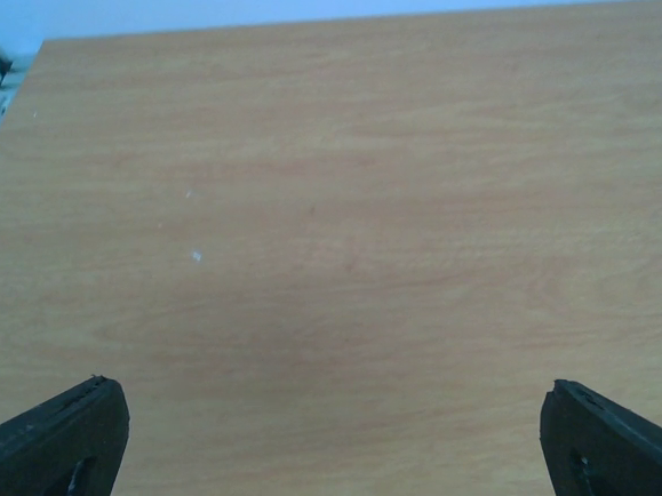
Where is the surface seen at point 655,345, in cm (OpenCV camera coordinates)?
(20.0, 6.0, 27.3)

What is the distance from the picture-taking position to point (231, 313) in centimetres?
29.5

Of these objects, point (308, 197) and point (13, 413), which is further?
point (308, 197)

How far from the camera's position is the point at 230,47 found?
47.1 centimetres

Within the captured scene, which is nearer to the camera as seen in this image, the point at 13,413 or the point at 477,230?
the point at 13,413

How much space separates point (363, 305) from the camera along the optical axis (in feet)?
0.969

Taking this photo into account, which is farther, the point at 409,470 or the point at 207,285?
the point at 207,285

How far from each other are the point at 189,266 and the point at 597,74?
41.4 cm

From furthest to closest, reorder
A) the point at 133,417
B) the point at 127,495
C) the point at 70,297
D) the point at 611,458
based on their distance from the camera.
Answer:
the point at 70,297
the point at 133,417
the point at 127,495
the point at 611,458

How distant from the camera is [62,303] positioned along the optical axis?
0.304m

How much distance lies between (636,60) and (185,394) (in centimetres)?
50.4

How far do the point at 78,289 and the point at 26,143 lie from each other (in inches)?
7.03

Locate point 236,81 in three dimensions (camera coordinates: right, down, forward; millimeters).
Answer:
(-93, -163, 437)

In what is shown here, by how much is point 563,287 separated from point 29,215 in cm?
40.0

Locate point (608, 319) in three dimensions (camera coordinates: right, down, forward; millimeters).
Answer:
(178, 46, 284)

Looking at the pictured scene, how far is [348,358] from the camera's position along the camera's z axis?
27.6 centimetres

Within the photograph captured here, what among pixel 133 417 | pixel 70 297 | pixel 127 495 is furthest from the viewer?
pixel 70 297

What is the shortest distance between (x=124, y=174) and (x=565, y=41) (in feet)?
1.476

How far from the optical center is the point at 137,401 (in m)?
0.264

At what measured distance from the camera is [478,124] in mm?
391

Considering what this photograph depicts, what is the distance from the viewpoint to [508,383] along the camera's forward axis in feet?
0.864

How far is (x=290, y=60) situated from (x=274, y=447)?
1.200 ft

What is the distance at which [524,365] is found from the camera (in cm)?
26.9
